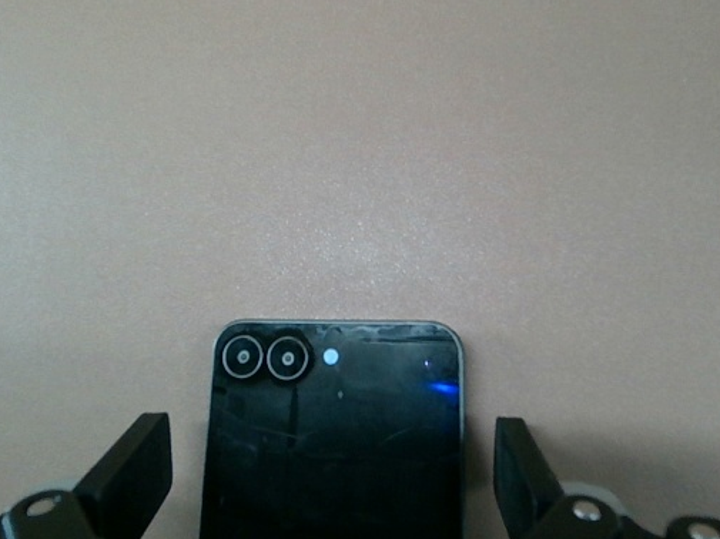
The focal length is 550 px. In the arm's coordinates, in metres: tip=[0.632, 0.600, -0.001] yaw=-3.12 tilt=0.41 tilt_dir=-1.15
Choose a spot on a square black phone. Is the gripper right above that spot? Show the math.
Square black phone: at (335, 458)
Going straight down, the gripper lands at: (337, 431)
Offset right in the picture ≈ 0.001 m
Offset up in the picture ≈ -0.006 m
Picture right, in the arm's axes = (cos(yaw), sin(yaw)) = (cos(-3.12), sin(-3.12)) = (-1.000, -0.022)
Picture up, in the arm's axes = (-sin(yaw), cos(yaw)) = (0.022, -1.000)
Move = offset right × picture right + offset up × picture up = 0.001 × (-1.000, -0.022) + (-0.006) × (0.022, -1.000) = (-0.001, 0.006) m
Target = tip + move = (0.632, 0.600) + (-0.001, 0.006) = (0.631, 0.606) m
Length of the move = √((-0.001)² + 0.006²) = 0.006 m
Lined up (within 0.02 m)? 0.006 < 0.02, so yes
